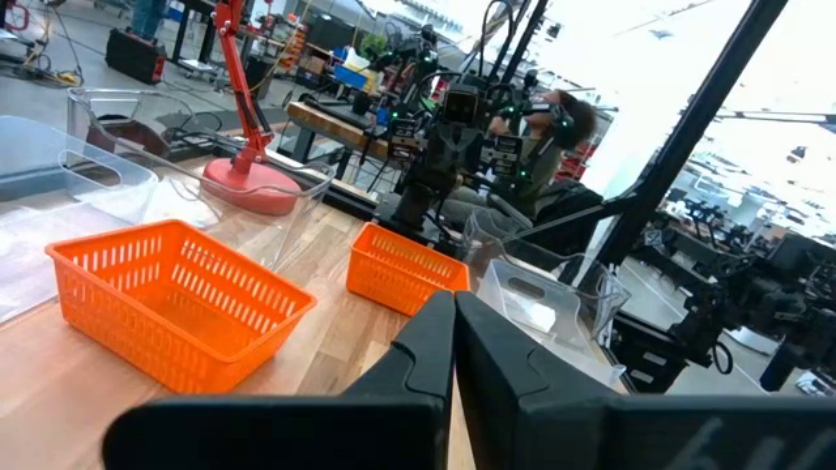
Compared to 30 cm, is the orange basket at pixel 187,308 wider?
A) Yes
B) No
B)
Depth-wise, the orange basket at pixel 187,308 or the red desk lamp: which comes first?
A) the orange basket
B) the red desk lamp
A)
